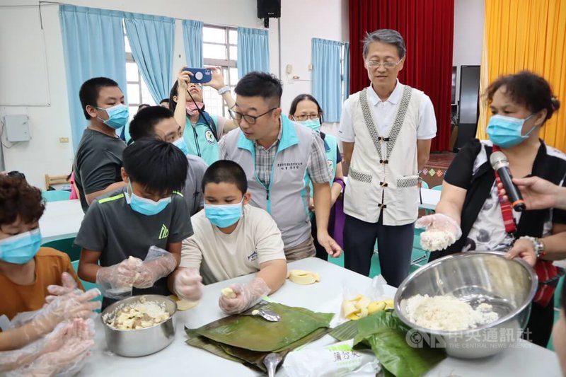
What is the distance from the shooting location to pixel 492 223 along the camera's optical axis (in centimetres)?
138

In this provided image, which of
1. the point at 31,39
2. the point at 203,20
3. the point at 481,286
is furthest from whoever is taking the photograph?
the point at 203,20

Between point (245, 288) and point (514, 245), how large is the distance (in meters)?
0.86

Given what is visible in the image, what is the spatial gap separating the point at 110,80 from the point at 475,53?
6.86 metres

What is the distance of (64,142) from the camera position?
4992 millimetres

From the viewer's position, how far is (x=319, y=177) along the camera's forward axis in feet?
6.42

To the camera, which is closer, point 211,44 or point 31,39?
point 31,39

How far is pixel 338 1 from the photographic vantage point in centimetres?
763

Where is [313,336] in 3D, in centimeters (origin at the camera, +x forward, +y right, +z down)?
(115, 9, 44)

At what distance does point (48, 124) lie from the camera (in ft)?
16.0

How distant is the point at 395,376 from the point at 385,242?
1268mm

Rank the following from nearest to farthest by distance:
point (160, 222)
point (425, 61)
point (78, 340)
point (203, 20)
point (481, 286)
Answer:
1. point (78, 340)
2. point (481, 286)
3. point (160, 222)
4. point (203, 20)
5. point (425, 61)

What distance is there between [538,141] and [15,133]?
205 inches

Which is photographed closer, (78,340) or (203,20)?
(78,340)

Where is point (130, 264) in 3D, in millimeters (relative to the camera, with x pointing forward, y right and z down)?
(1237, -487, 242)

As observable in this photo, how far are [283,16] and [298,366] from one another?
22.3 feet

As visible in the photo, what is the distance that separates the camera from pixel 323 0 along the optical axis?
7.37 meters

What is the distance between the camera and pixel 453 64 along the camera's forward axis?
23.7 ft

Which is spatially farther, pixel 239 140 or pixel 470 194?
pixel 239 140

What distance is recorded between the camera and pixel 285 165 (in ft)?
6.04

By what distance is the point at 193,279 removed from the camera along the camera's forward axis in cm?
124

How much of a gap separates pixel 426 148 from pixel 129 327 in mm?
1795

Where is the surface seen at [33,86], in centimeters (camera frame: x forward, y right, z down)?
(471, -303, -124)
